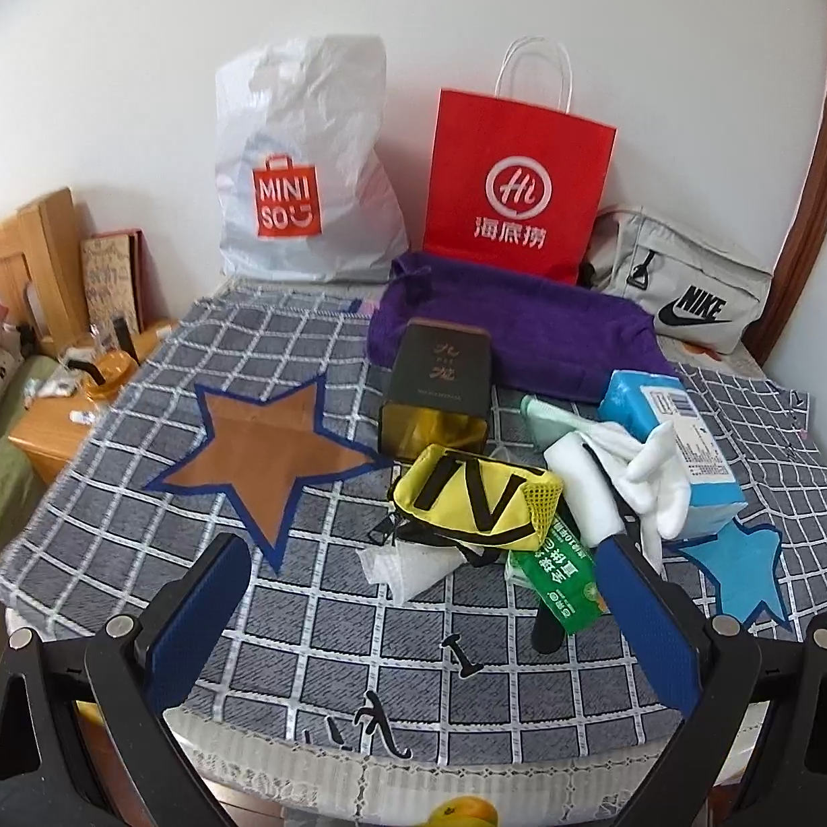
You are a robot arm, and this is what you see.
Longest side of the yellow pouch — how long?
Around 104 mm long.
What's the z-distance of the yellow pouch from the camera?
I'd say 274 mm.
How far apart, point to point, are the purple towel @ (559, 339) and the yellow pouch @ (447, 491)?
Around 301 mm, point to point.
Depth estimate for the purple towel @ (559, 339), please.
Around 488 mm.
